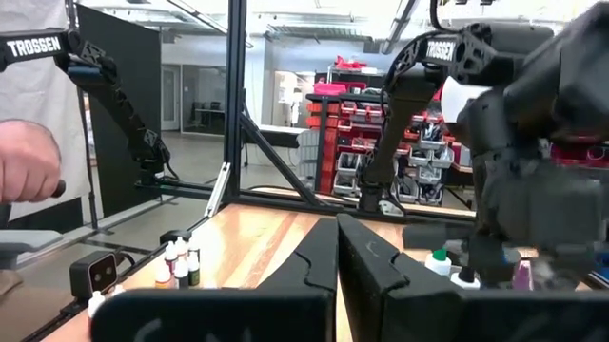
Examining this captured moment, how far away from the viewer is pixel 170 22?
190.19 inches

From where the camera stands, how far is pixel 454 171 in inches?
90.08

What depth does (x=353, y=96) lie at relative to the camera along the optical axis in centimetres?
235.5

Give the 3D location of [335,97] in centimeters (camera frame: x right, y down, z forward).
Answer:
(24.2, -61.9, 254.5)

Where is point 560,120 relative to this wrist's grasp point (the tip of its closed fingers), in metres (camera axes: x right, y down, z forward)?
(0.150, -0.051, 0.083)

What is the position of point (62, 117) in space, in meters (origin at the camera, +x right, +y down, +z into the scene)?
(-1.685, -0.381, 2.111)

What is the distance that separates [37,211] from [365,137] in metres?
2.33

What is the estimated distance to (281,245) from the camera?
1.937 feet

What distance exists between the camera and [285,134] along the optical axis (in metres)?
4.45

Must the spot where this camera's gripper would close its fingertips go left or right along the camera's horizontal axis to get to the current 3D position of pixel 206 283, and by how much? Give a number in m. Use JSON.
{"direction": "left", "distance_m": 0.155}

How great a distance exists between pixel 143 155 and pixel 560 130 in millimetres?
860

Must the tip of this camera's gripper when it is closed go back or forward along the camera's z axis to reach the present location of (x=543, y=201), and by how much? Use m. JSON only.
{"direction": "forward", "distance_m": 0.093}

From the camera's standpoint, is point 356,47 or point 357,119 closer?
point 357,119

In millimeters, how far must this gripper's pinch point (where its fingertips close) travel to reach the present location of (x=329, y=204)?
675

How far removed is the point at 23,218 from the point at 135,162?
1786 mm

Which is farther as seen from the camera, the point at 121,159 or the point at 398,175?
the point at 121,159

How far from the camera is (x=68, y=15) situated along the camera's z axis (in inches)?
80.85

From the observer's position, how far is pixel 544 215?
0.20m

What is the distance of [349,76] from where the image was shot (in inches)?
140.12

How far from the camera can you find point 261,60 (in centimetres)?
499.3

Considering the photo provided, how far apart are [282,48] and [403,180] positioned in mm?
3506

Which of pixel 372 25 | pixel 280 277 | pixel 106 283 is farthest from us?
pixel 372 25

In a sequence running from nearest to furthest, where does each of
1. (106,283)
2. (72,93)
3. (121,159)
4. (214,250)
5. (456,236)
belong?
1. (456,236)
2. (106,283)
3. (214,250)
4. (72,93)
5. (121,159)

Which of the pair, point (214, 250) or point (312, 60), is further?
point (312, 60)

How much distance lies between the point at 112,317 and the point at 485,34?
0.33m

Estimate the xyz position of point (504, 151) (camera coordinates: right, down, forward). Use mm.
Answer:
(159, -17, 245)

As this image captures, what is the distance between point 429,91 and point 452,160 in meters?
1.91
